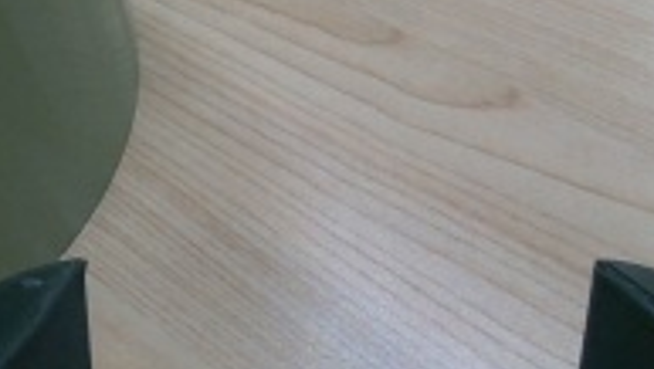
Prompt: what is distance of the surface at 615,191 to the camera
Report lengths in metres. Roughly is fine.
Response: About 0.17 m

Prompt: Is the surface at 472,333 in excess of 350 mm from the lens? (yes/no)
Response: No

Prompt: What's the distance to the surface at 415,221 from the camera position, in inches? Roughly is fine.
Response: About 7 in

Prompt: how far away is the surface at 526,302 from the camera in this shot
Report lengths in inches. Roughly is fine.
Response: About 6 in

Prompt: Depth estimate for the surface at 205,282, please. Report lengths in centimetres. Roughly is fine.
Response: About 16 cm

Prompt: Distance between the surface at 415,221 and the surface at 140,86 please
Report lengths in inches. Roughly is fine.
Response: About 3 in

